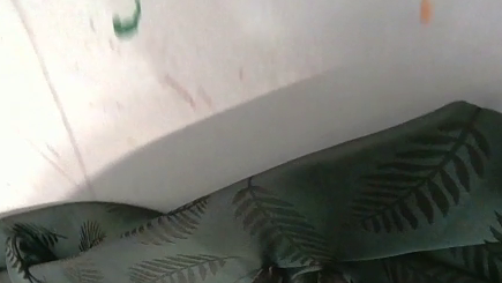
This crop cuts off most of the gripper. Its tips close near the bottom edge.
How big is the sideways gap from the hand to the fabric @ x=448, y=207, and which way, in m?
Answer: Roughly 0.033 m right for the fabric @ x=448, y=207.
